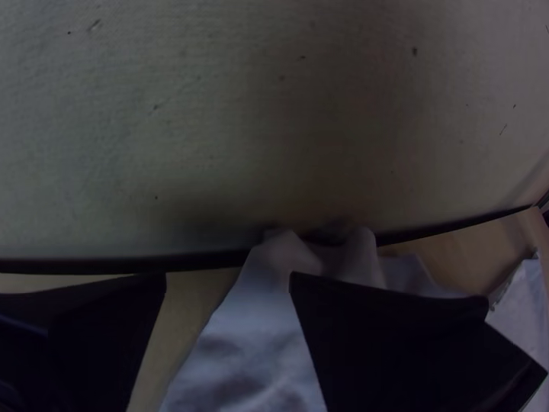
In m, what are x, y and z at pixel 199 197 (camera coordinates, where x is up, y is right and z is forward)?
(0.005, -0.038, 0.130)

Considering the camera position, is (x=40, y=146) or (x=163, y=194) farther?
(x=163, y=194)

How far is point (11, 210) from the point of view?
0.092 metres

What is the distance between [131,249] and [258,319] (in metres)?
0.092

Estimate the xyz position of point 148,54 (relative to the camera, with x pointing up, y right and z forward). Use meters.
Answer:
(0.049, -0.038, 0.067)

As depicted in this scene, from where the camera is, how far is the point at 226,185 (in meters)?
0.128

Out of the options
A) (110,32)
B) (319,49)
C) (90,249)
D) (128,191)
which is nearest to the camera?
(110,32)

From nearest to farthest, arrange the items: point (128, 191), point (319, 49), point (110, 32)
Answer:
point (110, 32) → point (319, 49) → point (128, 191)

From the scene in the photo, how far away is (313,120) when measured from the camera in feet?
0.356

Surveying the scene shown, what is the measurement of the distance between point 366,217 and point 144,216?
154 millimetres

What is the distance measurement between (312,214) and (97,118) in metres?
0.133

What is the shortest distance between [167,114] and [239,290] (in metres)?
0.098

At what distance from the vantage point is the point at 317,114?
107 mm

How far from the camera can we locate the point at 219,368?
0.125 meters

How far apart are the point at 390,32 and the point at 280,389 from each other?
0.185 meters

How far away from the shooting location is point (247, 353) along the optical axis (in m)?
0.133

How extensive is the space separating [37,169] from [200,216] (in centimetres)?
9.1

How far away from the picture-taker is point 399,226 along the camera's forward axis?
0.227 m

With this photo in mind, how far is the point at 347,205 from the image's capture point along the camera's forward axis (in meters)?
0.172

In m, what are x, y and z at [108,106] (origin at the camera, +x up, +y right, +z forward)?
(0.037, -0.058, 0.076)

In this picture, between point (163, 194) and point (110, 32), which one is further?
point (163, 194)

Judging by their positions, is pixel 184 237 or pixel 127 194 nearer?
pixel 127 194

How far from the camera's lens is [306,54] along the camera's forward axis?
3.27 inches
